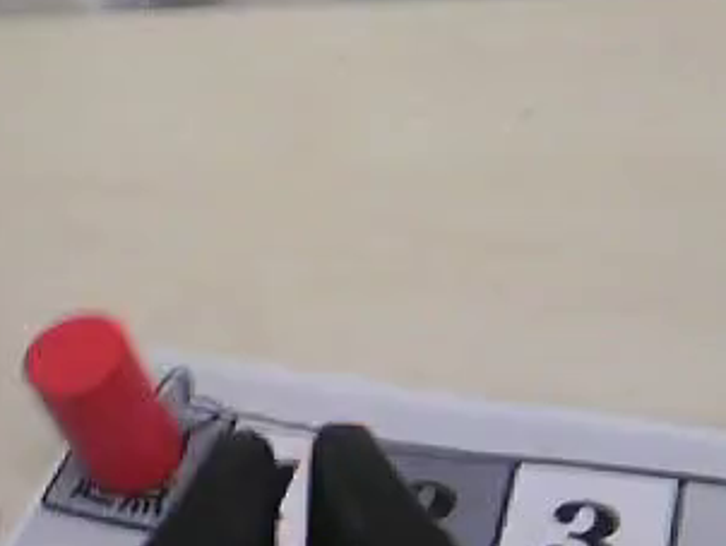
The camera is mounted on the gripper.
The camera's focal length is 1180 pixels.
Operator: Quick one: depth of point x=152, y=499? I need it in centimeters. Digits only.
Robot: 37.4
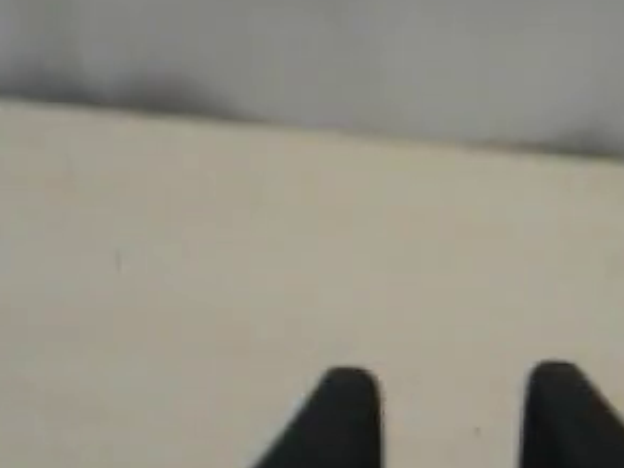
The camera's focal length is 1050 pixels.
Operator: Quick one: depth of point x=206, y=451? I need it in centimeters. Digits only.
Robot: 43.1
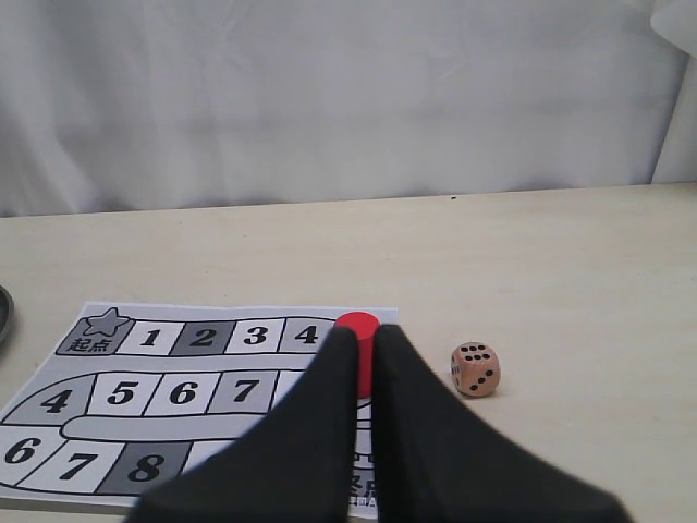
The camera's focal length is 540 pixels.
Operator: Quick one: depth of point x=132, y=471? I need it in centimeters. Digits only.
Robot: 35.4
